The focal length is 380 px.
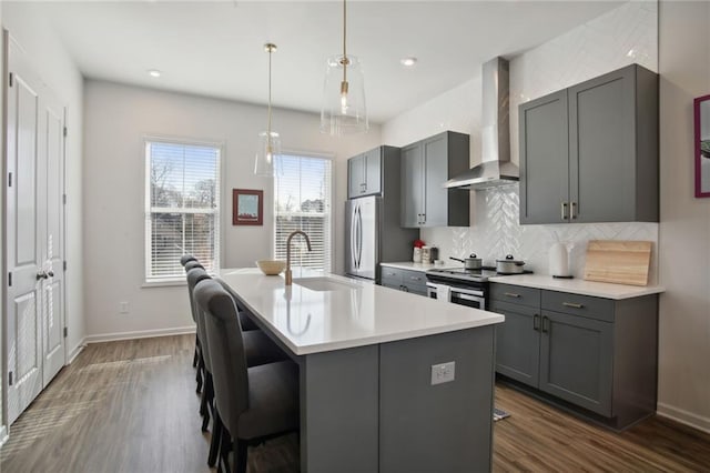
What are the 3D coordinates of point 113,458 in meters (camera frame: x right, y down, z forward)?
(-1.38, 1.26, 2.14)

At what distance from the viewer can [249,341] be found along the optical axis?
2453mm

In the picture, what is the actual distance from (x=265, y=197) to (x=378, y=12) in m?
2.93

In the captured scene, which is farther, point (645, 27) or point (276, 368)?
point (645, 27)

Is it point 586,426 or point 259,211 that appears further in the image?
point 259,211

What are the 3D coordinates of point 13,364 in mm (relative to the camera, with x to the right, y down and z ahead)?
(-2231, 838, 2453)

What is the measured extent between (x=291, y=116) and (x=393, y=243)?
2.37m

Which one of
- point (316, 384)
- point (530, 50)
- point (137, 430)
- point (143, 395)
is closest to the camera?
point (316, 384)

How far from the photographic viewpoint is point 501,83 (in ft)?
12.5

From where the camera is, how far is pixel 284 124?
5367mm

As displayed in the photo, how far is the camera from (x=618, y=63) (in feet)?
9.66

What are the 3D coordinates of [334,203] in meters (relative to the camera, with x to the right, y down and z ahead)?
(-0.31, -0.50, 5.68)

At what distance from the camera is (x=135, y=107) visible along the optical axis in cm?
454

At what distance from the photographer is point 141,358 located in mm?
3848

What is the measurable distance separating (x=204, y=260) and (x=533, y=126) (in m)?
4.12

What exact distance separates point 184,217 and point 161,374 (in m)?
2.11

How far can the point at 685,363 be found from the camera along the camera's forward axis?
8.40 feet

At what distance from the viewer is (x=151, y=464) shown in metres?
2.08

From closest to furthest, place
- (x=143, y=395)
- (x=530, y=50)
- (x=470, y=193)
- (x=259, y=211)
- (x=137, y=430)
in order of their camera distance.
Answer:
(x=137, y=430) < (x=143, y=395) < (x=530, y=50) < (x=470, y=193) < (x=259, y=211)

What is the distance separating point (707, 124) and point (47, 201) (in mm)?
4886

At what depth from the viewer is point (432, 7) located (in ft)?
9.60

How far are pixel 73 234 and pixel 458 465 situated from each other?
4194 mm

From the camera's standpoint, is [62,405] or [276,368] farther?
[62,405]
